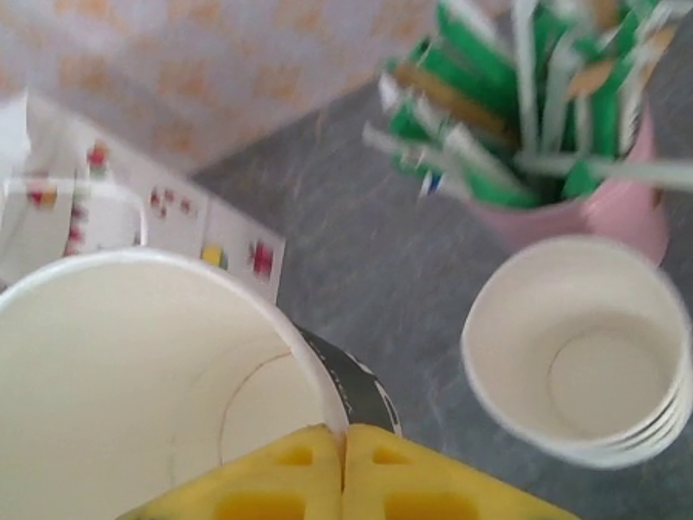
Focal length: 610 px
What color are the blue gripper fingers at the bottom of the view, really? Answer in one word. Yellow
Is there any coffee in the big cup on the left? No, the big cup on the left looks empty.
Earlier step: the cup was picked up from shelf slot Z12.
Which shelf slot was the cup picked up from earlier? Slot Z12
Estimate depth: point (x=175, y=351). Roughly 146 millimeters from the viewpoint.
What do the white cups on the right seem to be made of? Paper
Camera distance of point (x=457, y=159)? Roughly 268 millimeters from the viewpoint.
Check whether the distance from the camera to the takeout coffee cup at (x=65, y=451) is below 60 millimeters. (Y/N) N
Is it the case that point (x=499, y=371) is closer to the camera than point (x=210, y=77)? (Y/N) Y
